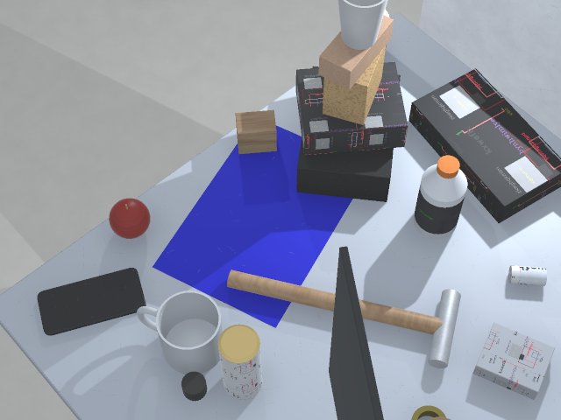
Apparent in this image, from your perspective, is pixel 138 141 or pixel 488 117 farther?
pixel 138 141

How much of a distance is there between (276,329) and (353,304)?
1.533 ft

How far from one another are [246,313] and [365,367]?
0.516m

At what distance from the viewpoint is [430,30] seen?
1.831m

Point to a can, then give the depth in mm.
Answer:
[240,361], 1260 mm

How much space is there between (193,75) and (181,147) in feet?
0.767

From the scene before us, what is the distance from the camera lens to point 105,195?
251.1 centimetres

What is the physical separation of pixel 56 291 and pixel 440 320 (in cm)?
54.3

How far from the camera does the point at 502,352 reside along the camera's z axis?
1374 millimetres

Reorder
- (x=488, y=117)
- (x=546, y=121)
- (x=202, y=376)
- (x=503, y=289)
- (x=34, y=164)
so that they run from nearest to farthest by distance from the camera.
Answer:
(x=202, y=376)
(x=503, y=289)
(x=488, y=117)
(x=546, y=121)
(x=34, y=164)

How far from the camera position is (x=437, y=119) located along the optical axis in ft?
5.099

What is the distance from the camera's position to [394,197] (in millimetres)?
1539

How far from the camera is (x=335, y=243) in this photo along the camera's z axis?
4.912ft

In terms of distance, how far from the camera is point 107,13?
2823 millimetres

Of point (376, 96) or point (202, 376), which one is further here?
point (376, 96)

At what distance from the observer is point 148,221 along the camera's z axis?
148.2 cm

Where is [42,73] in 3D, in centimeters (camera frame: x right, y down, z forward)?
(-63.5, -36.6, 271.4)

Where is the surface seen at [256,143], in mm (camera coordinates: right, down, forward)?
(-37, -103, 1560)

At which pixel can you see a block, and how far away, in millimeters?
[256, 131], 1536 millimeters
